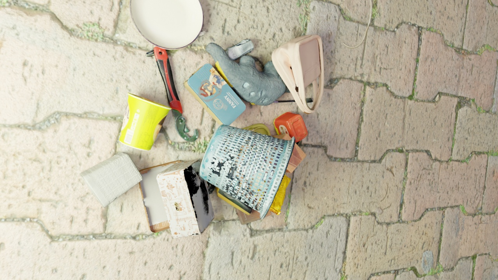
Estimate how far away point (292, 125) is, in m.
1.082
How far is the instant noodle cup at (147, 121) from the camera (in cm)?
89.7
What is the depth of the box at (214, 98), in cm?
99.4
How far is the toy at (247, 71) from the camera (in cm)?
104.9
